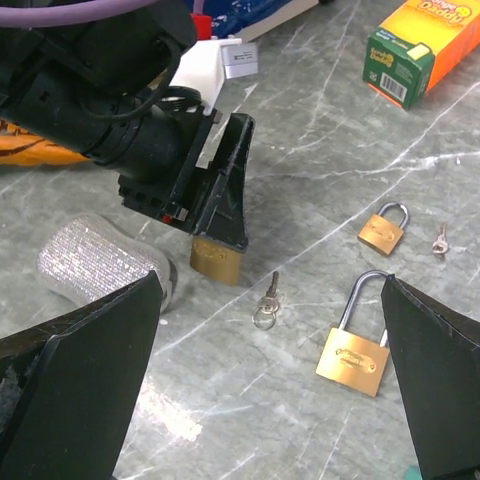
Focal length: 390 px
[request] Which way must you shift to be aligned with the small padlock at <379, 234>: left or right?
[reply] Right
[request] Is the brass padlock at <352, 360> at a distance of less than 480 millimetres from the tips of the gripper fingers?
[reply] Yes
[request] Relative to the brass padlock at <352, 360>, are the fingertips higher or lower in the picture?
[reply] Higher
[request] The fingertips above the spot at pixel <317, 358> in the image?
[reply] Yes
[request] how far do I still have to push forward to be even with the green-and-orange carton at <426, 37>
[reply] 344 millimetres
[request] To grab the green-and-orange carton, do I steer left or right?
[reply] Right
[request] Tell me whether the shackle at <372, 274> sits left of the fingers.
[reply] No
